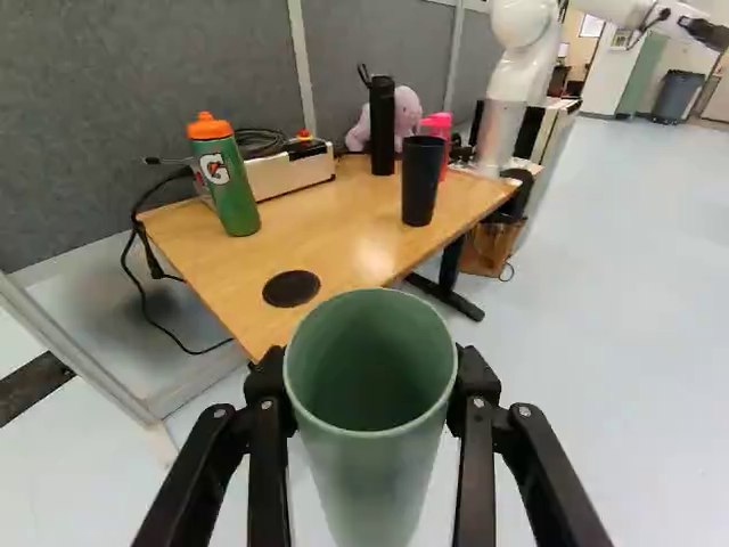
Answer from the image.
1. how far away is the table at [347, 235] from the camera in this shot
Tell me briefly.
The depth at the table at [347, 235] is 0.57 meters.
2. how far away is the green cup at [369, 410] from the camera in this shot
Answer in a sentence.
The photo places the green cup at [369, 410] at a depth of 0.20 meters.
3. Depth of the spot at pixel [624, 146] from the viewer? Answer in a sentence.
The estimated depth of the spot at pixel [624, 146] from the camera is 3.86 meters.
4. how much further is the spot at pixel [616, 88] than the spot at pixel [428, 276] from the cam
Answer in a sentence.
Subtracting the depth of the spot at pixel [428, 276] from that of the spot at pixel [616, 88] gives 3.47 meters.
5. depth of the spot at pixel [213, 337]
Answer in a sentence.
The depth at the spot at pixel [213, 337] is 0.99 meters.
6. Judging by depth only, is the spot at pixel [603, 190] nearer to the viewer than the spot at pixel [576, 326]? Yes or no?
No
